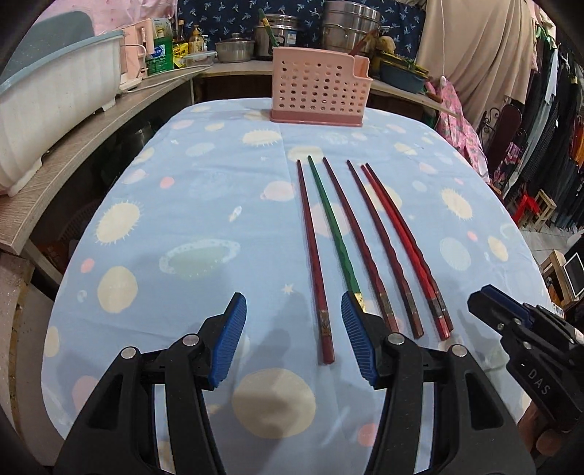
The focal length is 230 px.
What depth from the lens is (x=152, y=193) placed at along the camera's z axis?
0.760 feet

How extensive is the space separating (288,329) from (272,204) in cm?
12.7

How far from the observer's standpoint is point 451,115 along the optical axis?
696 millimetres

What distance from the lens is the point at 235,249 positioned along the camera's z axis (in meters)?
0.193

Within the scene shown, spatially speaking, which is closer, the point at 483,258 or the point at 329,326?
the point at 329,326

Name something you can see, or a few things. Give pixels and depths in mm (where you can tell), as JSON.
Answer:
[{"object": "pink perforated utensil holder", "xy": [315, 87], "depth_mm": 332}, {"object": "white dish rack", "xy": [54, 95]}]

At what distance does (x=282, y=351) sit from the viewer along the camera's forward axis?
0.141 metres

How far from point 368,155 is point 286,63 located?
8.16 inches

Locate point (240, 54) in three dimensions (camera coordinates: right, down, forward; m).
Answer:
(-0.236, -0.821, 0.748)

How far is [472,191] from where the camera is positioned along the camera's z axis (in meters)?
0.300

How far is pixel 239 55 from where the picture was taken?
2.449 ft

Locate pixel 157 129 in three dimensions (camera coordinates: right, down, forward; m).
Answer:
(-0.453, -0.362, 0.593)

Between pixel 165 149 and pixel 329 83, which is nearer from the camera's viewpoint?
pixel 165 149

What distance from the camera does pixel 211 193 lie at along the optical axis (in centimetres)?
23.5

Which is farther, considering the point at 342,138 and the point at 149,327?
the point at 342,138

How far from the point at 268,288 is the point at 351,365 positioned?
86 millimetres

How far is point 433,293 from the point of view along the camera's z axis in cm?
17.1

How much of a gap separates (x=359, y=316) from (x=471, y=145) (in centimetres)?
123.6
